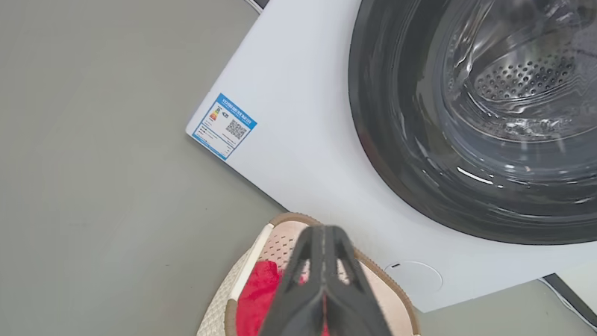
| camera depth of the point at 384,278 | 0.551 m. |
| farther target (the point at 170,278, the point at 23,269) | The point at 170,278. |
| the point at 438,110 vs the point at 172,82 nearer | The point at 438,110. |
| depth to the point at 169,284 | 0.523 m. |
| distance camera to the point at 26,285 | 0.424 m. |
